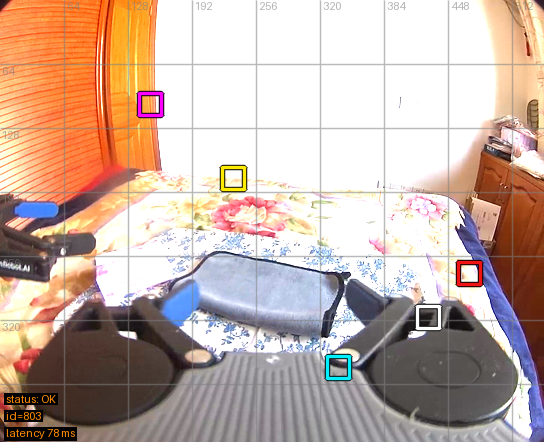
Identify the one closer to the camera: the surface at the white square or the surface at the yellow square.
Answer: surface at the white square
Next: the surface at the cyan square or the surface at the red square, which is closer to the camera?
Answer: surface at the cyan square
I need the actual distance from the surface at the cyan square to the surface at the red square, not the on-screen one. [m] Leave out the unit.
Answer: 0.673
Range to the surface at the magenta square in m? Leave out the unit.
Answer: 1.695
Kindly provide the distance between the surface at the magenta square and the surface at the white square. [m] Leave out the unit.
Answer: 2.169
